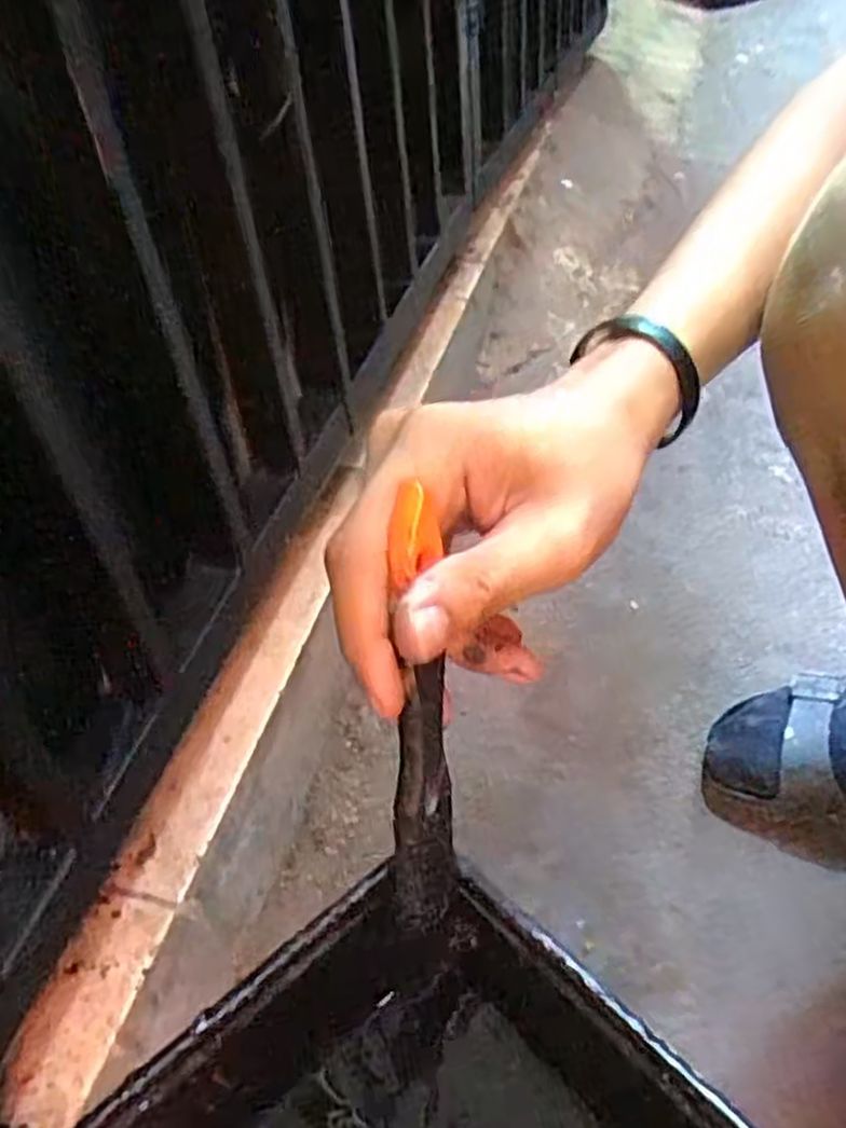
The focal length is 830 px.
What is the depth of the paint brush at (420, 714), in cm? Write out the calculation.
Edge pixels: (417, 483), (426, 937)
Physical span across the line of sight ≈ 14.4 cm
Apparent span = √((426 − 417)² + (937 − 483)²) = 454 px
Depth = focal length × physical span ÷ apparent span = 830 × 14.4 ÷ 454 = 26.3 cm
